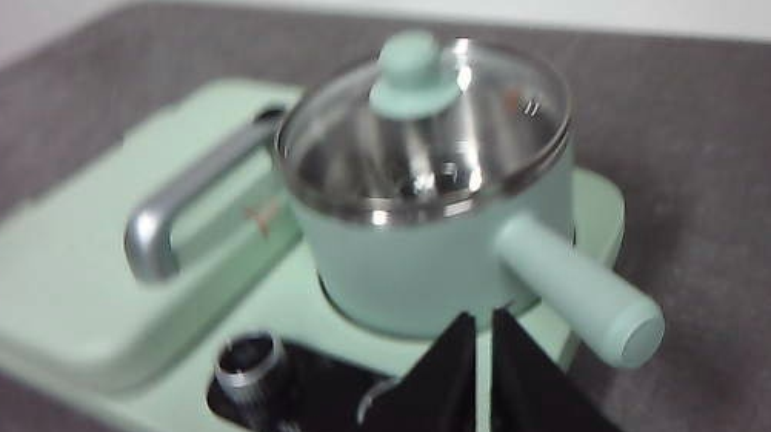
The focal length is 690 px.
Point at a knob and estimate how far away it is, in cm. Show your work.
Position in the image: (254, 363)
Endpoints: (232, 340), (274, 395)
Apparent size = sqrt((274 - 232)**2 + (395 - 340)**2) = 69 px
True size ~ 3.5 cm
Depth = focal length * true size / apparent size = 690 * 3.5 / 69 = 35.0 cm
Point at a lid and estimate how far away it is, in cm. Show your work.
Position in the image: (428, 131)
Endpoints: (286, 179), (557, 74)
Apparent size = sqrt((557 - 286)**2 + (179 - 74)**2) = 291 px
True size ~ 15.6 cm
Depth = focal length * true size / apparent size = 690 * 15.6 / 291 = 37.0 cm
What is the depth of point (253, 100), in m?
0.526
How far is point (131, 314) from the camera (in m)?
0.356
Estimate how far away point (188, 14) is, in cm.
95.5
